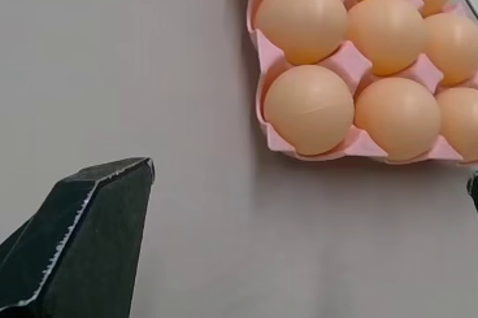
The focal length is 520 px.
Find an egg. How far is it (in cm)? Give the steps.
Position in the image: (307, 104)
Edges: (279, 75), (344, 140)
Span in pixels = √((344 - 279)² + (140 - 75)²) = 92 px
Physical span ≈ 3.9 cm
Distance = focal length · physical span / span in pixels = 520 · 3.9 / 92 = 22.0 cm
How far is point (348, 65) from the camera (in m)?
0.24
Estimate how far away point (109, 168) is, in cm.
9.0
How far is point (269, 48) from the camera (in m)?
0.23
